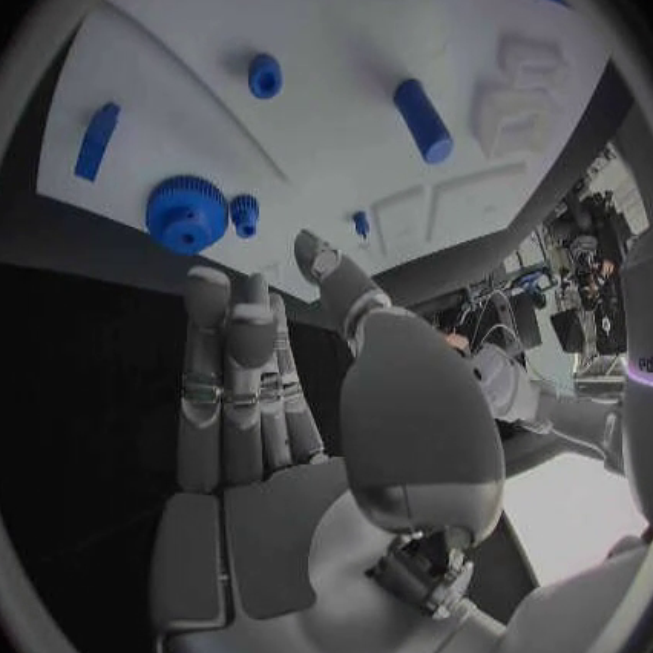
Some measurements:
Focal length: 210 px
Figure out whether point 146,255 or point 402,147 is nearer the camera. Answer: Point 402,147
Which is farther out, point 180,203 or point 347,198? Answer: Point 347,198
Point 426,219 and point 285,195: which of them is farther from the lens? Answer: Point 426,219
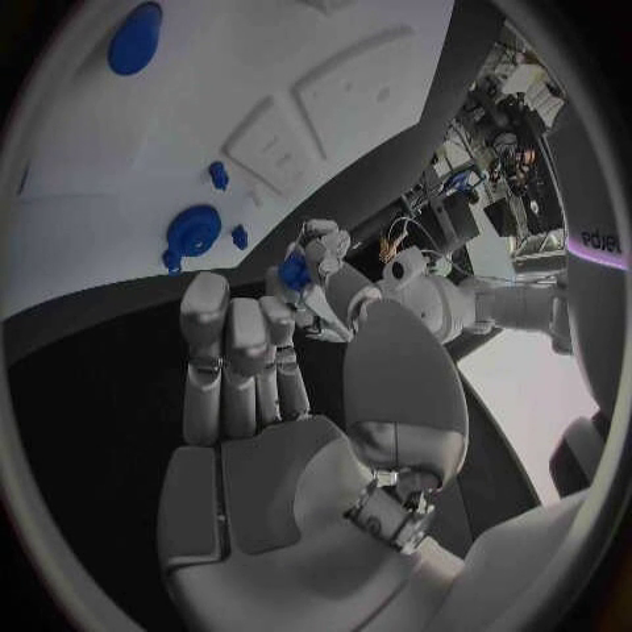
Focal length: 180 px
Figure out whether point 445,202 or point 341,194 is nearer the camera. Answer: Point 341,194
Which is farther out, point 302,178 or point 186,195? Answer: Point 302,178
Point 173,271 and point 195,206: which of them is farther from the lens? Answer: Point 173,271
